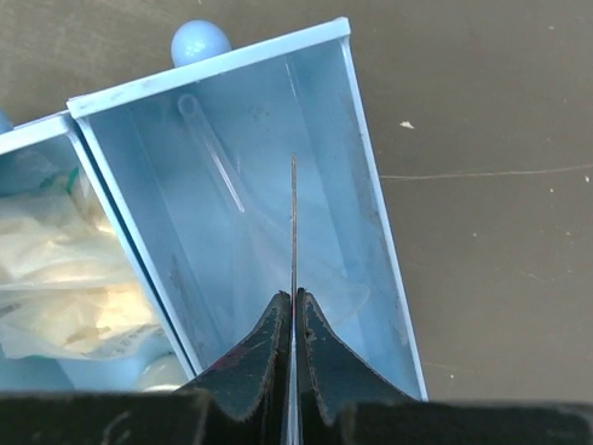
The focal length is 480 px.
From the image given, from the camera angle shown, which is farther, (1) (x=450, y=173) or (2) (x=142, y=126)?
(1) (x=450, y=173)

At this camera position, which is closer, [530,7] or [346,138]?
[346,138]

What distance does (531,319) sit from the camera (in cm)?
26.7

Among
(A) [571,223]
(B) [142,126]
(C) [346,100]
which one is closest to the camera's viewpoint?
(C) [346,100]

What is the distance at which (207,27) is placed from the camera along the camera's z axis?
0.495ft

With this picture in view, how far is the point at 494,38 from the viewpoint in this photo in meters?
0.21

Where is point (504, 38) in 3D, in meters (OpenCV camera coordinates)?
(0.092, -0.082, 0.211)

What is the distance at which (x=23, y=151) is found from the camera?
0.600ft

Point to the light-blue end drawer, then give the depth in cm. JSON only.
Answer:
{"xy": [270, 180], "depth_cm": 20.9}

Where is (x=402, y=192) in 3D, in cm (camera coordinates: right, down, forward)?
(5.0, -1.4, 22.6)

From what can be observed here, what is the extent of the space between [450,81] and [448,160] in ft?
0.12

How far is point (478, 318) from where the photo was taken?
0.26 m

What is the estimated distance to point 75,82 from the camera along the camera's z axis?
0.19 m

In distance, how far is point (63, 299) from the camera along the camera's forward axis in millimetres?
173

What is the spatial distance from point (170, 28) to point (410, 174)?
12.1 centimetres

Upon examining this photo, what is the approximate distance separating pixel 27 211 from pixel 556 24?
0.762 ft

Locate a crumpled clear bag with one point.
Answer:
(29,265)

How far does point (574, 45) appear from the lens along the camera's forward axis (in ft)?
0.72

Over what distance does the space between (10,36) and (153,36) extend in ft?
0.17

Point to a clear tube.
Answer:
(214,150)
